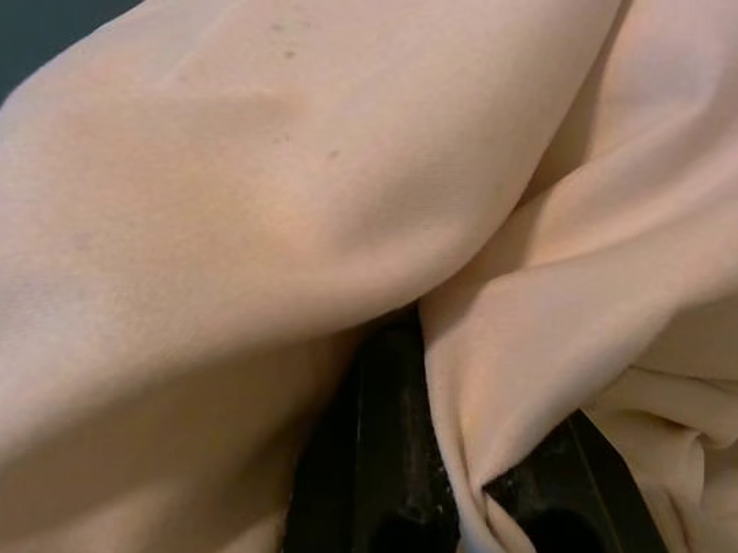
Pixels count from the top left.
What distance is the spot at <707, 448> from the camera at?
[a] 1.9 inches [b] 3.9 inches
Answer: b
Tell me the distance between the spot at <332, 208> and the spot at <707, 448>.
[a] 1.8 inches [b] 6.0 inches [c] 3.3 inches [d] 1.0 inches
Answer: c
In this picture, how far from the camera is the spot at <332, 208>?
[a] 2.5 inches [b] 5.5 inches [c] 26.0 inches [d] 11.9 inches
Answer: a
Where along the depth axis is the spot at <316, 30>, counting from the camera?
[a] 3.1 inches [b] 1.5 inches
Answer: a
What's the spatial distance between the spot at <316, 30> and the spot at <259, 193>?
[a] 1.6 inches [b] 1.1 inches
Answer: b
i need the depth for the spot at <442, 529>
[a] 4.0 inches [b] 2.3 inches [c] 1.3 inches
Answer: b
